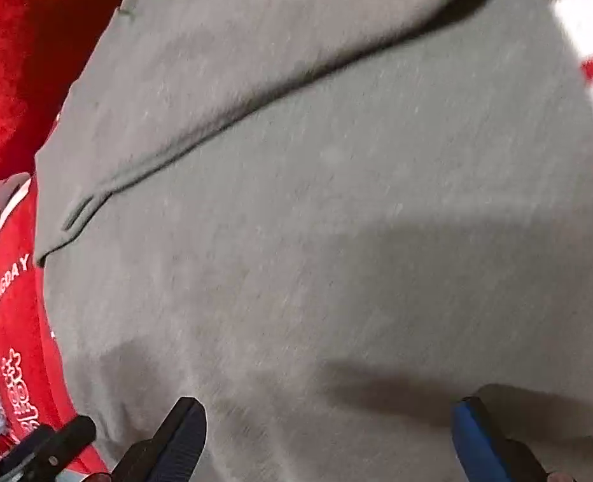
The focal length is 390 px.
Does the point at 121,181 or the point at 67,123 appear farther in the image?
the point at 67,123

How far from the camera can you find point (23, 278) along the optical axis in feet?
1.60

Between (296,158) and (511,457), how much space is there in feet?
0.42

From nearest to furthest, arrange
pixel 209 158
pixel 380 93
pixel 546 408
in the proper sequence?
pixel 546 408 < pixel 380 93 < pixel 209 158

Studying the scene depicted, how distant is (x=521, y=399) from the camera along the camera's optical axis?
105mm

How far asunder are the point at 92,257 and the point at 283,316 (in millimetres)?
170

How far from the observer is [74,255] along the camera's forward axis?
0.27 metres

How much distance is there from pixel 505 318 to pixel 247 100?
0.14m

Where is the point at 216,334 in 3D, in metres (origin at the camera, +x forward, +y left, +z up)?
(0.180, 0.038, -0.044)

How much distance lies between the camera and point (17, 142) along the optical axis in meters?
0.41

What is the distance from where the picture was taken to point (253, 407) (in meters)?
0.17

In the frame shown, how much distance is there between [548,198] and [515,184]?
0.45 inches

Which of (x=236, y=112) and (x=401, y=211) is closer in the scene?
(x=401, y=211)

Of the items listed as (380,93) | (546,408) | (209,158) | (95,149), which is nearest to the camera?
(546,408)

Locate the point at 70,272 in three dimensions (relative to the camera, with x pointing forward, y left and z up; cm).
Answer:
(27.1, 17.7, -1.8)

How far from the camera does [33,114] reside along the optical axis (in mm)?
380

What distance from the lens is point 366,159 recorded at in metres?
0.14

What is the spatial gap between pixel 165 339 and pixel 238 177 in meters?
0.10

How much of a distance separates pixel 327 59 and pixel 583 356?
14.0cm

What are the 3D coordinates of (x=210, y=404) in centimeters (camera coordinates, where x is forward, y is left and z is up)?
(18.3, 4.5, -8.1)

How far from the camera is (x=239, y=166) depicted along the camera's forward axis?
0.17 m

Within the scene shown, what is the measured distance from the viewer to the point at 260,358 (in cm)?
16.4

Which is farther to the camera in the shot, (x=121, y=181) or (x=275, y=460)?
(x=121, y=181)
